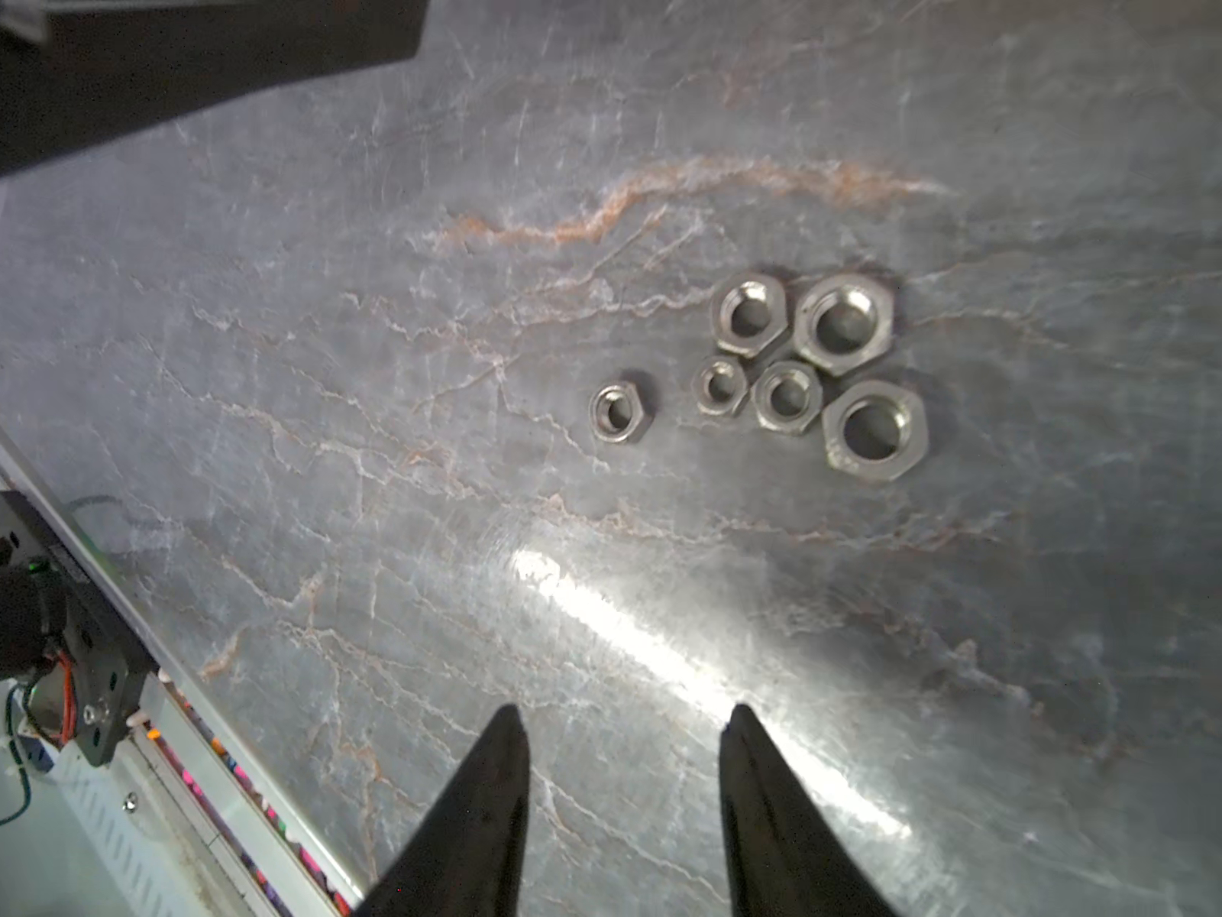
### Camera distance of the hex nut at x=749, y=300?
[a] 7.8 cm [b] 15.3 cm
[b] 15.3 cm

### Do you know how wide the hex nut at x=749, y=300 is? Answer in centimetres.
2.1 cm

